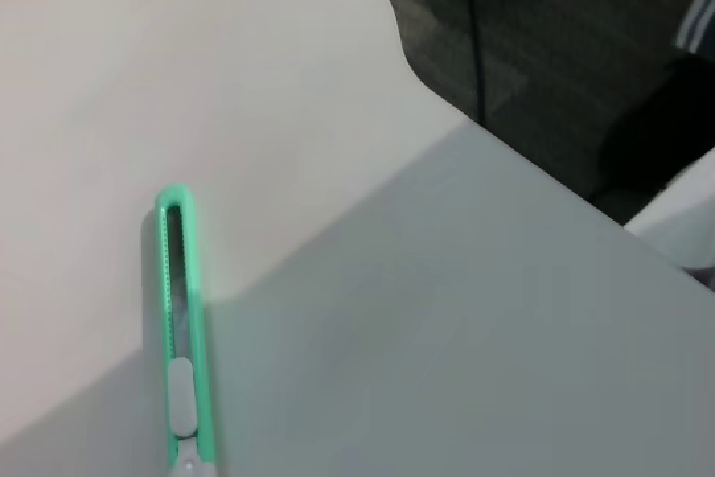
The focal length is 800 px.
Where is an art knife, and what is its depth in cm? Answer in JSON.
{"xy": [183, 367], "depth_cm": 27.3}
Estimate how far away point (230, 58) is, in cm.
34.7
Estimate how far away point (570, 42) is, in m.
0.971
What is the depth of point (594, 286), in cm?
26.5
